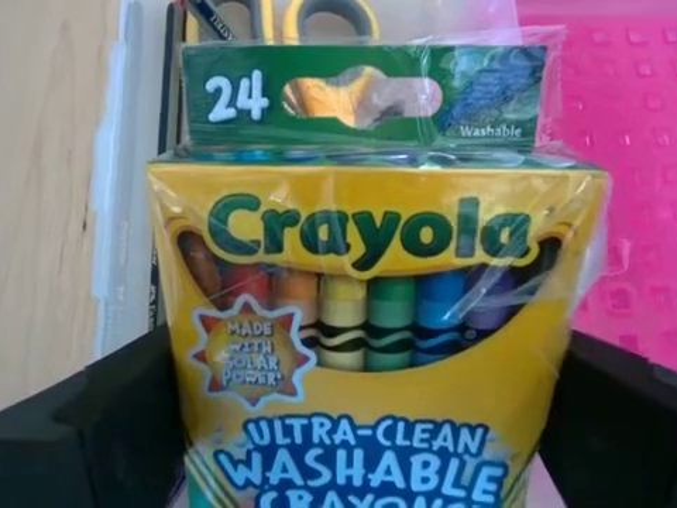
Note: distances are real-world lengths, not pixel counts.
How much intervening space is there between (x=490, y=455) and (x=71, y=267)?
0.430ft

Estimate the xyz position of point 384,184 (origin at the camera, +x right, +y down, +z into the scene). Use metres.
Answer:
(0.007, -0.011, 0.070)

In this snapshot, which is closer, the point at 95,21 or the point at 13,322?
the point at 13,322

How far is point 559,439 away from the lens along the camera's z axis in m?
0.09

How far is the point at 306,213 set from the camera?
2.78 inches

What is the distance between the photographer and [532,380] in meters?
0.08

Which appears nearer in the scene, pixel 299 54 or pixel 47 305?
pixel 299 54

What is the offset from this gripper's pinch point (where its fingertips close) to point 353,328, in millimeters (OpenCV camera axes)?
(-2, -6, -35)

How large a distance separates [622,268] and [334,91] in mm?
158

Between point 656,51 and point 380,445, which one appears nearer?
point 380,445

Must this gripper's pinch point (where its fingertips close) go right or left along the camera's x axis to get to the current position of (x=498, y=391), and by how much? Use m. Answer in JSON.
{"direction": "right", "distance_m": 0.023}

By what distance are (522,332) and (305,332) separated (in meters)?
0.04

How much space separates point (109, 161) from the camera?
15.3cm

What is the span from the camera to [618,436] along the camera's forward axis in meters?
0.07

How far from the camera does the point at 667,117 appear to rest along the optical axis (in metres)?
0.21

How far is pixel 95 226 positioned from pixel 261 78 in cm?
9.5

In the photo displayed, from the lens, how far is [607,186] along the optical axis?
0.247 ft

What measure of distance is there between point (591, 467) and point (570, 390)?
13 mm

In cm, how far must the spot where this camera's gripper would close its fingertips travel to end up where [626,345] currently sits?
12.7

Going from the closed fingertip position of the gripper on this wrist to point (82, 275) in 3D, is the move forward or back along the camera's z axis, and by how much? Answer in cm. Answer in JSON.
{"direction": "forward", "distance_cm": 3.2}

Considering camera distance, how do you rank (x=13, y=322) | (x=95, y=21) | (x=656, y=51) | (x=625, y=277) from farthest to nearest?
(x=656, y=51), (x=625, y=277), (x=95, y=21), (x=13, y=322)

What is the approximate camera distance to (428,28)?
0.650ft

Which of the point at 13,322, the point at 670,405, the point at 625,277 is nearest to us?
the point at 670,405

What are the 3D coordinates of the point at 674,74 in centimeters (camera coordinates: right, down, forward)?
(15.5, -8.3, 21.7)

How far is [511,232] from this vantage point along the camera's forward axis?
0.07 meters

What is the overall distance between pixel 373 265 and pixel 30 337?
11.9cm

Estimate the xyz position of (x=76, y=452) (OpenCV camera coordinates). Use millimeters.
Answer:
(-33, 25, 55)
